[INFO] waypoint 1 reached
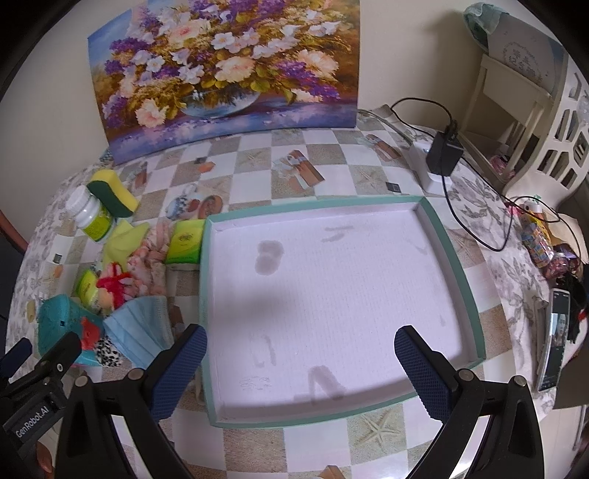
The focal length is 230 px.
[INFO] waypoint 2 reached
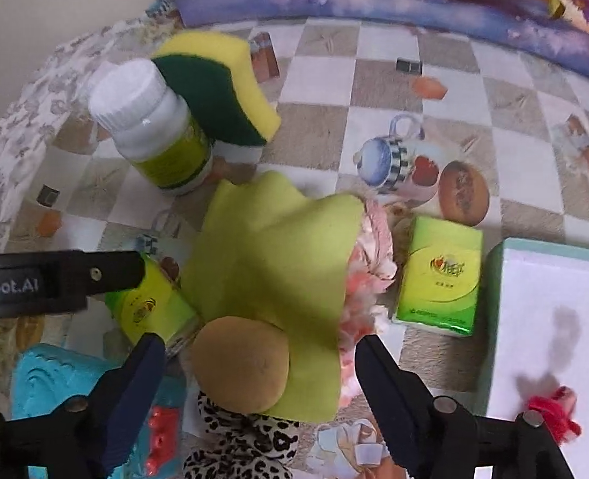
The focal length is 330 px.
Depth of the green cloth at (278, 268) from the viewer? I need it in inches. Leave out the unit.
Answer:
5.9
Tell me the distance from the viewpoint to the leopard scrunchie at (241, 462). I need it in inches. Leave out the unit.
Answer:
5.4
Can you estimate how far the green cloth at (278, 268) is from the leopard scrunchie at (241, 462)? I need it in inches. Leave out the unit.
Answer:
4.0
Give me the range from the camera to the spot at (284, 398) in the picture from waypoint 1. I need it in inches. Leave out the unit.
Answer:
7.4
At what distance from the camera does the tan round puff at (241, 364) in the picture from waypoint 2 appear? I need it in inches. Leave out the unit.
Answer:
5.7
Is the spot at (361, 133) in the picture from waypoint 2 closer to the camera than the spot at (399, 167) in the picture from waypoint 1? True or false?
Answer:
True
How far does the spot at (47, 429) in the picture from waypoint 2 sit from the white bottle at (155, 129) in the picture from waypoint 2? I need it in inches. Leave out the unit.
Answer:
7.0
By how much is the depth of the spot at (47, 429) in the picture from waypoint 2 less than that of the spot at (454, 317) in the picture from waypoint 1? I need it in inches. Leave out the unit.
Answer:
6.5
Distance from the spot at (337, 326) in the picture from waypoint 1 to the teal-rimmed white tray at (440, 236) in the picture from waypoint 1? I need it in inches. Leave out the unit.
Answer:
7.0
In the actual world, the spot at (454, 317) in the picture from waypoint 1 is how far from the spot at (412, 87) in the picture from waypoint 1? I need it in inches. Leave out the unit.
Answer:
20.9
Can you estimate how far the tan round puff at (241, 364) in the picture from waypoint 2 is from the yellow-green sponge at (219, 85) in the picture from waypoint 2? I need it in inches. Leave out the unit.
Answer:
6.5
